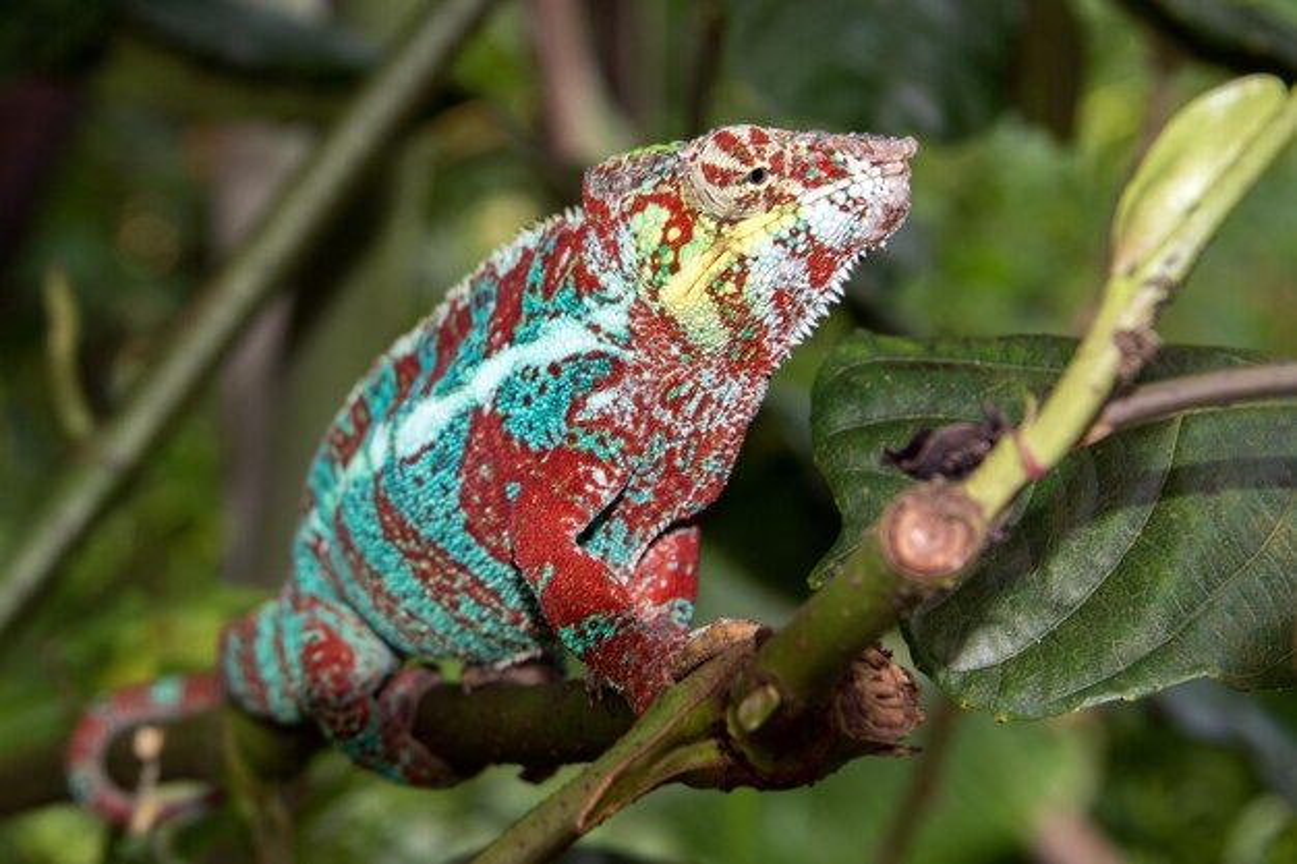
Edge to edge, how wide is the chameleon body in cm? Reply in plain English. It measures about 8 centimetres.
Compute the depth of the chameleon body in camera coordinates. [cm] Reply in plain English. The depth is 50 centimetres.
